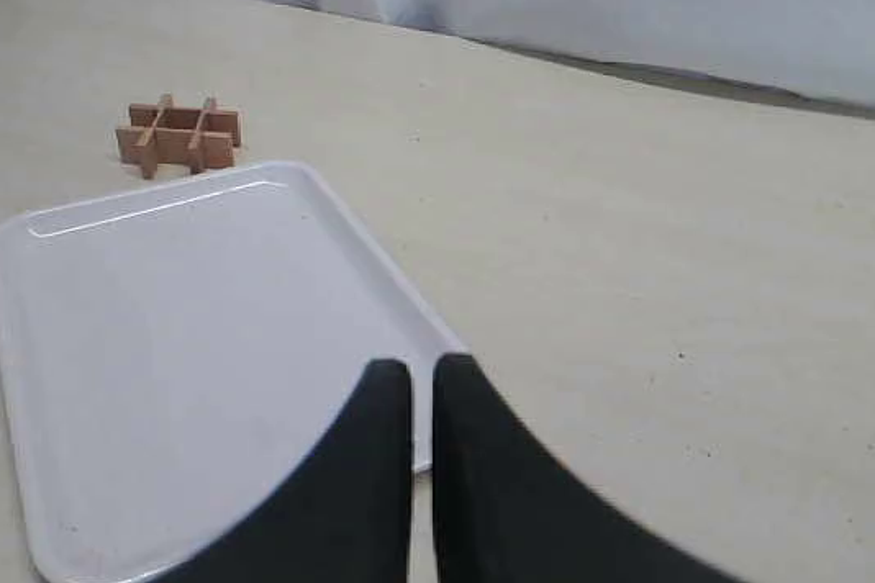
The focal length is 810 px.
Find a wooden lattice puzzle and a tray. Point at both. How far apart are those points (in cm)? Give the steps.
Wooden lattice puzzle: pixel (199, 138), depth ≈ 52.9 cm
Tray: pixel (187, 326), depth ≈ 40.6 cm
Offset in the image plane ≈ 11.1 cm
Depth offset = 52.9 - 40.6 = 12.3 cm
Total distance = sqrt(offset in the image plane^2 + depth offset^2) = sqrt(11.1^2 + 12.3^2) = 16.6 cm
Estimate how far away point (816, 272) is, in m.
0.463
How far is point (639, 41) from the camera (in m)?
0.671
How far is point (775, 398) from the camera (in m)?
0.378
